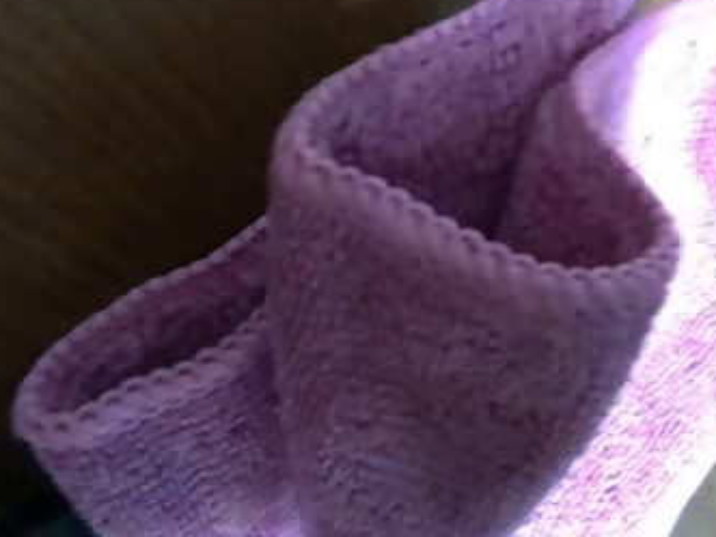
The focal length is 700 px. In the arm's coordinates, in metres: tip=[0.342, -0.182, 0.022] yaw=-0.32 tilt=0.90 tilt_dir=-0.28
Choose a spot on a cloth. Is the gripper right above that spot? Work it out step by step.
Cloth: pixel (482, 361)
Where the gripper would land: (436, 501)
Gap right in the image ≈ -0.006 m (as if seen from straight overhead; perspective puts the point's pixel right of the landing spot)
Gap up in the image ≈ 0.030 m
Image right, in the arm's axes = (cos(yaw), sin(yaw)) = (cos(-0.32), sin(-0.32)) = (0.949, -0.315)
Image up, in the arm's axes = (-sin(yaw), cos(yaw)) = (0.315, 0.949)
Move = gap right × image right + gap up × image up = -0.006 × (0.949, -0.315) + 0.030 × (0.315, 0.949) = (0.004, 0.030) m
Goal = tip + move = (0.342, -0.182) + (0.004, 0.030) = (0.346, -0.152) m
Distance to move = √(0.004² + 0.030²) = 0.030 m
Lined up (within 0.02 m)? 0.030 ≥ 0.02, so no
